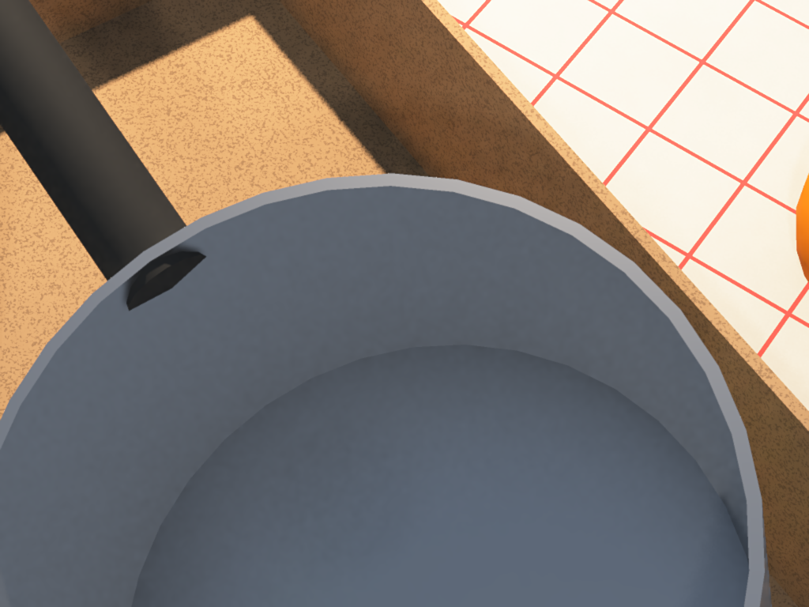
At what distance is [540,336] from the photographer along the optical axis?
522 millimetres

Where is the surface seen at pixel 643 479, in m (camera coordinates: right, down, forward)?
(0.059, 0.043, 0.519)

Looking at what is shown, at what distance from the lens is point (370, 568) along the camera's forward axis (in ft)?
1.724

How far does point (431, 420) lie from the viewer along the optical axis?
0.537 m

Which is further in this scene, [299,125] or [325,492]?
[299,125]

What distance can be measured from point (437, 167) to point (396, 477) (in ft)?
0.579

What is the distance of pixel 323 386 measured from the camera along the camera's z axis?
547 mm

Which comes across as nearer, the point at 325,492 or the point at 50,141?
the point at 50,141

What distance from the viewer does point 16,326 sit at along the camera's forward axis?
2.130 ft

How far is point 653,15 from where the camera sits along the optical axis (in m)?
0.747

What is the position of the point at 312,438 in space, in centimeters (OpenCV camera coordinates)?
(-2.4, 3.5, 54.2)

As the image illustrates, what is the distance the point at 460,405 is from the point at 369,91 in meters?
0.193

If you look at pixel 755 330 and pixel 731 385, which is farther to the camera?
pixel 755 330

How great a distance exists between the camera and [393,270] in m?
0.502

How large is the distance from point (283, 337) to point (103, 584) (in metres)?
0.075

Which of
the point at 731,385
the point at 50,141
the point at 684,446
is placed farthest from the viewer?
the point at 731,385

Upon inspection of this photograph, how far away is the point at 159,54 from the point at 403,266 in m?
0.240

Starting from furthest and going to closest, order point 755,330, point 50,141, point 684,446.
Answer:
1. point 755,330
2. point 684,446
3. point 50,141

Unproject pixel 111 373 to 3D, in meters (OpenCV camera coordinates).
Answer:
(-0.068, 0.016, 0.486)

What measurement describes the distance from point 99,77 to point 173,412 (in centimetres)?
21.8

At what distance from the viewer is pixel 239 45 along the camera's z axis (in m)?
0.718

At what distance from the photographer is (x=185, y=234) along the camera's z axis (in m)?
0.468
